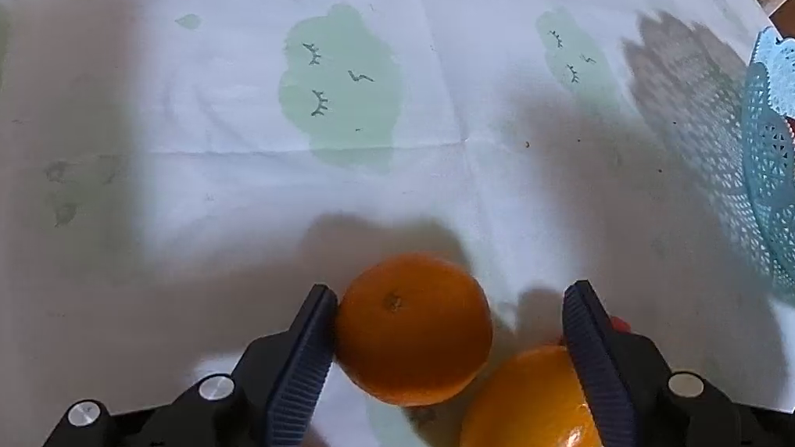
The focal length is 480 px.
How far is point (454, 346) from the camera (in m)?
0.105
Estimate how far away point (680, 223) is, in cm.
20.5
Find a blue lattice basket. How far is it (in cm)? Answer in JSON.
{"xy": [783, 82], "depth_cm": 28.6}
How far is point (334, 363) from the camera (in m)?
0.120
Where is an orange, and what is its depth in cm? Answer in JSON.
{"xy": [414, 318], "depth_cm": 10.3}
